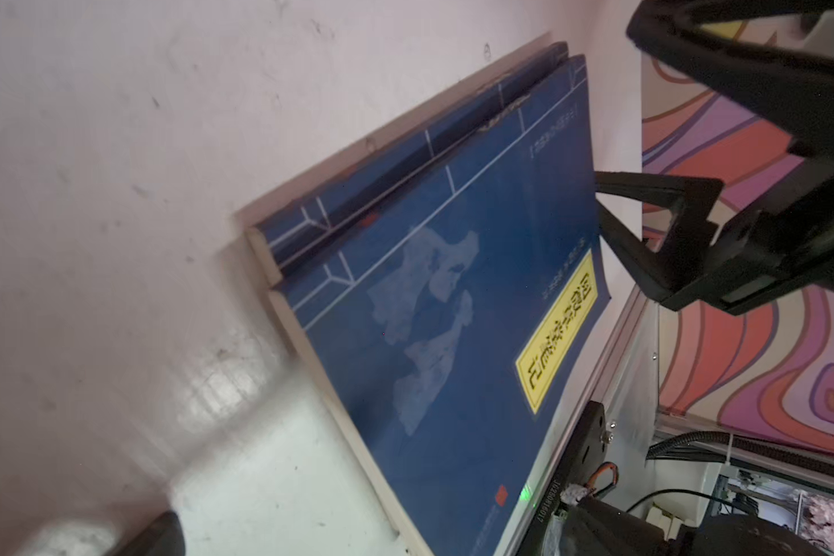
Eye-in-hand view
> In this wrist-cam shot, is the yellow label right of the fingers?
Yes
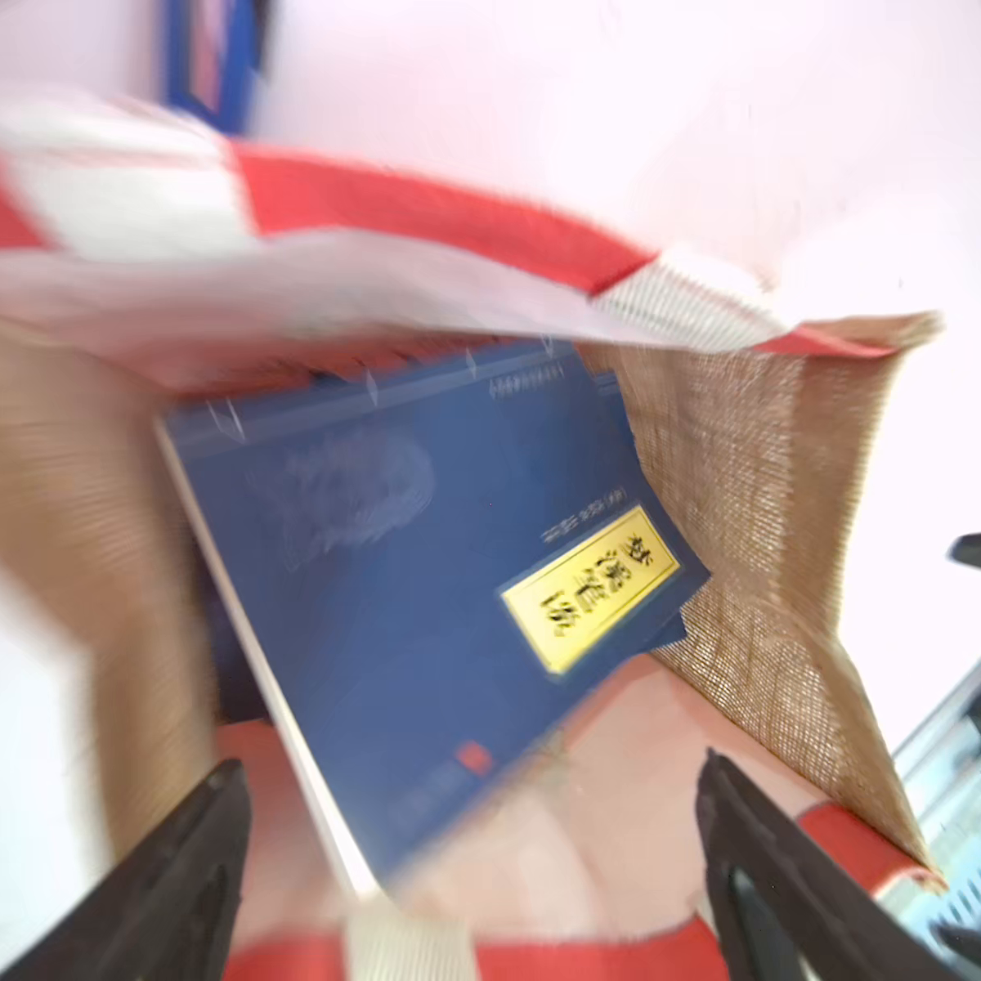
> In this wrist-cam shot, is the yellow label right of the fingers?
Yes
